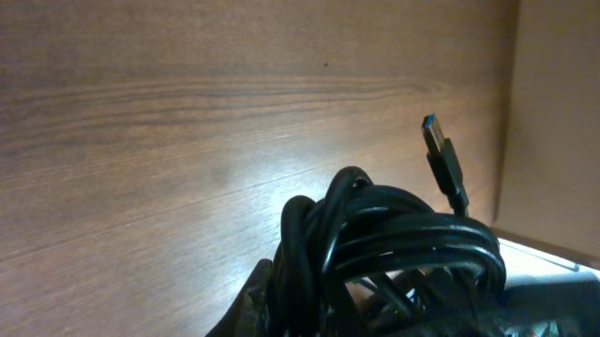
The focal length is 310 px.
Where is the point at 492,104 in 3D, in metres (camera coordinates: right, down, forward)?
(0.433, -0.146, 0.681)

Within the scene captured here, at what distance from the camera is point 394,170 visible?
46.4cm

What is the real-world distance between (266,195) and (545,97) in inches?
29.65

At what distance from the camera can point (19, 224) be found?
194mm

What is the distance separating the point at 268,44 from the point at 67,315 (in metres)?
0.28

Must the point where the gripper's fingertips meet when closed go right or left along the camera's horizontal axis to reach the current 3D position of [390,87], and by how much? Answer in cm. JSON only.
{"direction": "right", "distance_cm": 12.6}

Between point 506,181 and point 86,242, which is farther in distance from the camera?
point 506,181

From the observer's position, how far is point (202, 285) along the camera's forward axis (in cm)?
28.5

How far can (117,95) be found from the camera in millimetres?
218

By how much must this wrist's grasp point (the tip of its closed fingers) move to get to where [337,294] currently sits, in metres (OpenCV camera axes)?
(0.010, -0.004, -0.024)

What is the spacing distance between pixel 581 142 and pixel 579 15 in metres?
0.27

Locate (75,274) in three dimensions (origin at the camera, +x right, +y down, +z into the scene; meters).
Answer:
(-0.163, 0.077, 0.218)

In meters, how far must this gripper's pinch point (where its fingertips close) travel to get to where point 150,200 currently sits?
0.19

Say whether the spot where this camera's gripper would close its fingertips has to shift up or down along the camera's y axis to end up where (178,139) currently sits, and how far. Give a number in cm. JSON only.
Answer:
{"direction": "up", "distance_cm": 5.9}

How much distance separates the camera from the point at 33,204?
0.20 m

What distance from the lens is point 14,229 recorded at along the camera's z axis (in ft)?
0.64

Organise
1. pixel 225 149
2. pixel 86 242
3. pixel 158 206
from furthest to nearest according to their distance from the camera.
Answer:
1. pixel 225 149
2. pixel 158 206
3. pixel 86 242

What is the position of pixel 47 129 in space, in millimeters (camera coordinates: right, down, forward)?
(-165, -26, 196)

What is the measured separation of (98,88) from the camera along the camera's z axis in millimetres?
210

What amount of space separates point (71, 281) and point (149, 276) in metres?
0.05

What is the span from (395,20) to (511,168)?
611mm

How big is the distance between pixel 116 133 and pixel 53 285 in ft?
0.38

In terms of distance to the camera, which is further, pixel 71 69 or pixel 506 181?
pixel 506 181

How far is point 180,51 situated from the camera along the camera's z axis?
0.24 meters

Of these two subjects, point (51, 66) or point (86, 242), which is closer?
point (51, 66)

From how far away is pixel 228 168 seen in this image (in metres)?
0.28

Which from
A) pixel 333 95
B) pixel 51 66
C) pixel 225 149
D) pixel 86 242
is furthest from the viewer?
pixel 333 95
